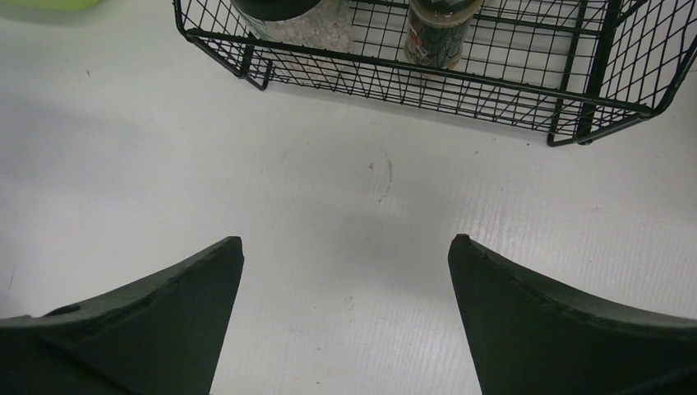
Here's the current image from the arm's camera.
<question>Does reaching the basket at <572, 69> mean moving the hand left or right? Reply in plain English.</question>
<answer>Right, no doubt.</answer>
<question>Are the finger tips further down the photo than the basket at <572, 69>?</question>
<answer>Yes.</answer>
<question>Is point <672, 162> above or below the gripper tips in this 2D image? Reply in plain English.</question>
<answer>Point <672, 162> appears above the gripper tips in the 2D image.</answer>
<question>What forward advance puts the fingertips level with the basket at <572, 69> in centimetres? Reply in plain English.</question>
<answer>Something like 16.9cm.</answer>
